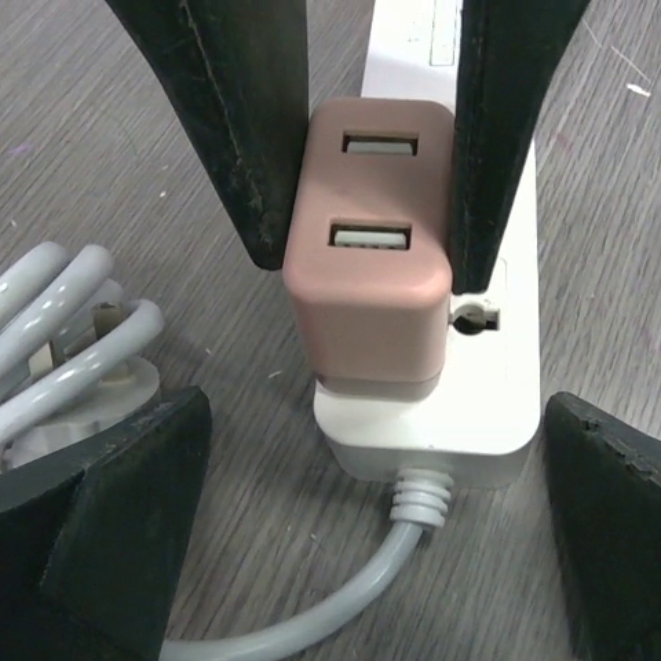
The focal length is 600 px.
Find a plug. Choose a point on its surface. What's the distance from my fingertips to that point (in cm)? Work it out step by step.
Where the fingertips would meet: pixel (377, 406), depth ≈ 14.9 cm
Plug: pixel (368, 262), depth ≈ 8.4 cm
Forward = object depth - fingertip depth = 8.4 - 14.9 = -6.5 cm
Right of the fingertips ≈ 0.0 cm
Down from the fingertips ≈ -2.8 cm
Total distance = √(forward² + right² + down²) = √((-6.5)² + 0.0² + (-2.8)²) = 7.1 cm
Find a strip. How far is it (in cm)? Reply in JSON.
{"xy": [492, 400], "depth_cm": 12.4}
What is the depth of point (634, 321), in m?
0.164
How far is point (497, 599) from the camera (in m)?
0.136
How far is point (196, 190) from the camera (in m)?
0.198
